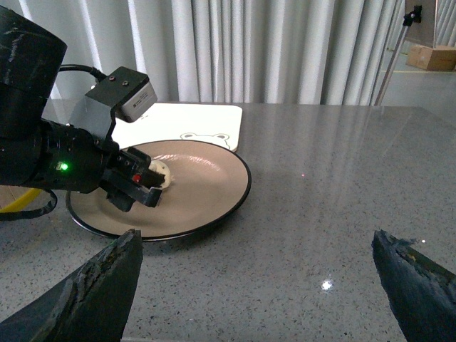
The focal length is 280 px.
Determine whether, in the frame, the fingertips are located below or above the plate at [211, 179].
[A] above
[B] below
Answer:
[B] below
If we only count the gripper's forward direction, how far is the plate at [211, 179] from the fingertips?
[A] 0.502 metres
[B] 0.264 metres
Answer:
[B] 0.264 metres
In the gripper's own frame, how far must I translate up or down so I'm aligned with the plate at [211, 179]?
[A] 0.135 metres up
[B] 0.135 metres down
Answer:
[B] 0.135 metres down
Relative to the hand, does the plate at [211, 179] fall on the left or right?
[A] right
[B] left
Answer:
[B] left
